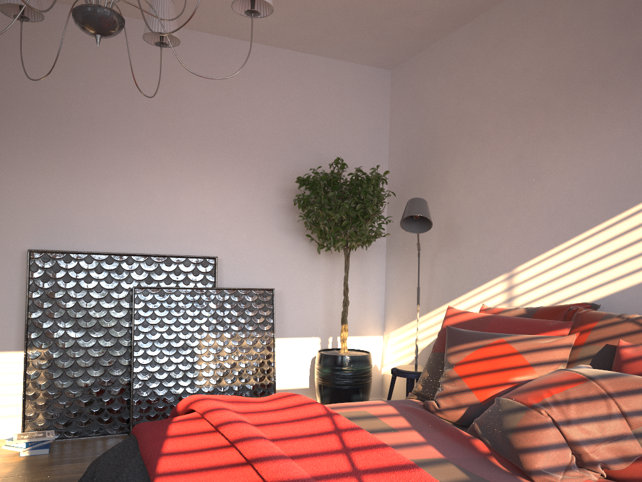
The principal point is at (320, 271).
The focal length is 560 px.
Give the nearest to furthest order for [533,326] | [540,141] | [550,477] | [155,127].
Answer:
[550,477] → [533,326] → [540,141] → [155,127]

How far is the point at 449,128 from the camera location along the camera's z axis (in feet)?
13.3

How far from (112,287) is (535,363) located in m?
2.76

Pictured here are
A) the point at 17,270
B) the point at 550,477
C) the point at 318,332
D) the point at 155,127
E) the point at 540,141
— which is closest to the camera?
the point at 550,477

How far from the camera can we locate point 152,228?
13.2ft

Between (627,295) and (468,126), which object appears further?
(468,126)

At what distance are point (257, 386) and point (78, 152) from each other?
6.76ft

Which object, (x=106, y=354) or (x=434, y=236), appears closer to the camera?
(x=106, y=354)

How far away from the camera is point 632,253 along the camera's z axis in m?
2.69

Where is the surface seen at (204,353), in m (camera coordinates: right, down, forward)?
(-0.83, 0.58, 3.95)

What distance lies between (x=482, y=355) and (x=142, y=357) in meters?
2.33

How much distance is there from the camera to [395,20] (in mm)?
3865

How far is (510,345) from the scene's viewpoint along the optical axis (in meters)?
2.52

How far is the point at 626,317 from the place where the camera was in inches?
95.3

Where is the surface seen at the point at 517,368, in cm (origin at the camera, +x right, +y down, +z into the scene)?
(85, 42, 240)

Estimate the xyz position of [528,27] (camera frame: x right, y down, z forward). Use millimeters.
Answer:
(1251, -1470, 3353)

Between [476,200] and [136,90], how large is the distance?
251 centimetres

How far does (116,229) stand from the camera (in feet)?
12.8

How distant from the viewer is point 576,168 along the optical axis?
3.00 m

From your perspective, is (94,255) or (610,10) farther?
(94,255)

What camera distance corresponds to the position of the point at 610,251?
2799 millimetres

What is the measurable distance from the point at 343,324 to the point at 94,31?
111 inches

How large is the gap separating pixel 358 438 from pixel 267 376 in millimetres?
2456
